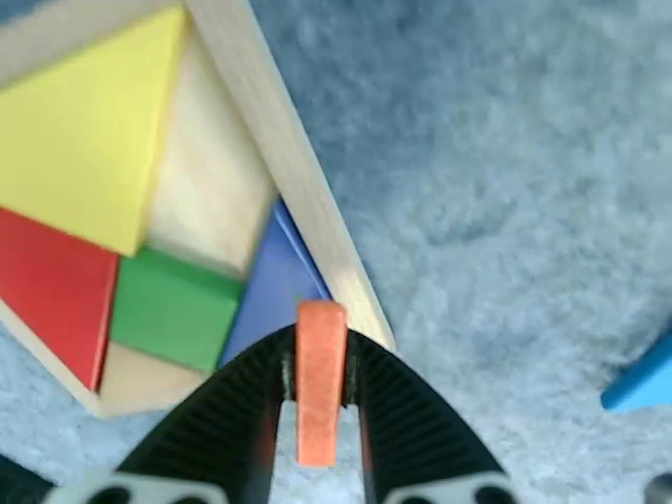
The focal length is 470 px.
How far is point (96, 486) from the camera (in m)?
0.073
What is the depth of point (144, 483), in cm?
7.4
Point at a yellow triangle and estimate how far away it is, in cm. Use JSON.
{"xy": [96, 126], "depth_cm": 11.5}
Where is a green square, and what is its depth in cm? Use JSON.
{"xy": [173, 309], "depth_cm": 14.4}
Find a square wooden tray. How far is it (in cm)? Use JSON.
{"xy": [285, 158], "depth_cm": 11.5}
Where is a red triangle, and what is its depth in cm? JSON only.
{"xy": [53, 305], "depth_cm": 14.9}
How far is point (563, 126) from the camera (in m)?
0.113
